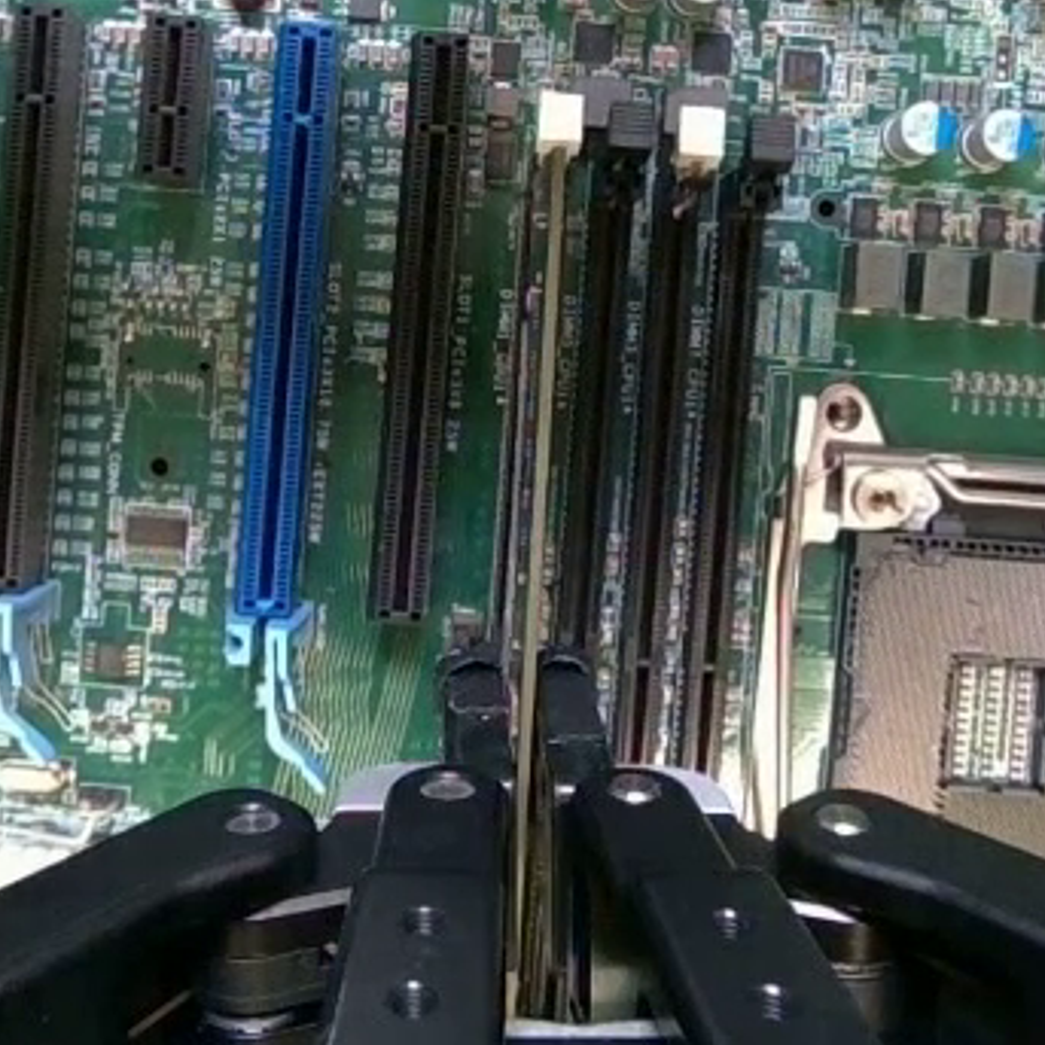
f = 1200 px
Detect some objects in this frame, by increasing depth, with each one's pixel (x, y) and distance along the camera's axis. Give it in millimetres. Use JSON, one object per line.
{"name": "black PCIe slot", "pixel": [744, 202], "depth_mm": 179}
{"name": "black RAM slot", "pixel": [175, 71], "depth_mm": 183}
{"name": "blue PCIe slot", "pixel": [284, 370], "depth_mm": 183}
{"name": "black PCIe slot", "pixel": [431, 196], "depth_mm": 184}
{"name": "black PCIe slot", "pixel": [671, 269], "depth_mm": 186}
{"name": "black PCIe slot", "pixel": [589, 488], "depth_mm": 187}

